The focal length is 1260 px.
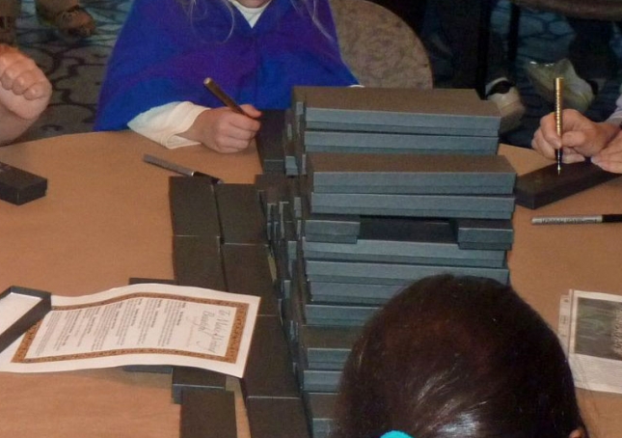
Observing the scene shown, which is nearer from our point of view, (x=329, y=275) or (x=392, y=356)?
(x=392, y=356)

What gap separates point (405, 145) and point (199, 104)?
34.2 inches

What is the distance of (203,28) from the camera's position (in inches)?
94.6

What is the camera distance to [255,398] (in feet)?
4.79

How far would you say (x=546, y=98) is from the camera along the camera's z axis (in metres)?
4.16

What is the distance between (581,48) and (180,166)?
2.58 m

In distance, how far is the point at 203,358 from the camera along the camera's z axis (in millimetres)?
1514

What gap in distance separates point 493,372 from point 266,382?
576 millimetres

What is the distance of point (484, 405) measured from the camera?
93 cm

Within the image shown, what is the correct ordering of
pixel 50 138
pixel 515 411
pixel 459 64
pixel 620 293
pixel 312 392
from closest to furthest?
pixel 515 411, pixel 312 392, pixel 620 293, pixel 50 138, pixel 459 64

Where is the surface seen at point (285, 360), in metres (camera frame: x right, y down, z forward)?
(-0.03, 0.17, 1.53)

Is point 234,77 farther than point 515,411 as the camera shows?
Yes

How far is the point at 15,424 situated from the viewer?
142cm

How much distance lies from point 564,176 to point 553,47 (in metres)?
2.74

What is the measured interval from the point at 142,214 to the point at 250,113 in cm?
34

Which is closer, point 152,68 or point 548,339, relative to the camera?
point 548,339

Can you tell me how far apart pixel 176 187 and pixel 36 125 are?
1948mm

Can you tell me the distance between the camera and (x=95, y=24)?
4.55 m

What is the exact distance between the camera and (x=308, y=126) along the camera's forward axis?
1.50m

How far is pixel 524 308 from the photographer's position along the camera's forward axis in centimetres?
102

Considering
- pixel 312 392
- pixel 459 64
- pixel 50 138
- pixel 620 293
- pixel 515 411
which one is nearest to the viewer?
pixel 515 411

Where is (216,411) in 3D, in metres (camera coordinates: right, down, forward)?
(-0.11, 0.22, 1.45)

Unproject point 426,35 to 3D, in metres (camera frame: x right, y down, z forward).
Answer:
(0.41, -0.65, 4.54)
